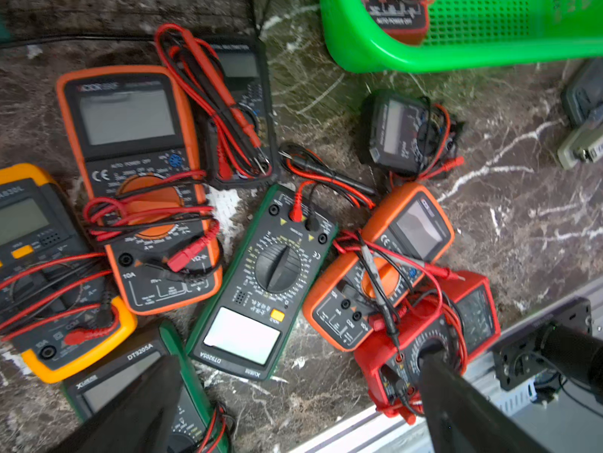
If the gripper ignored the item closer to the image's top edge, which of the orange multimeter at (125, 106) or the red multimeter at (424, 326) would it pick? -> The red multimeter.
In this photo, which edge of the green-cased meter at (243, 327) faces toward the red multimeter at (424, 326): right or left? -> Right.
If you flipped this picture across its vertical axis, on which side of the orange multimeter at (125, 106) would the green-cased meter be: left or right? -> Left.
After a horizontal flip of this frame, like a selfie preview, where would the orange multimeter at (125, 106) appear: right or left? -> Right.
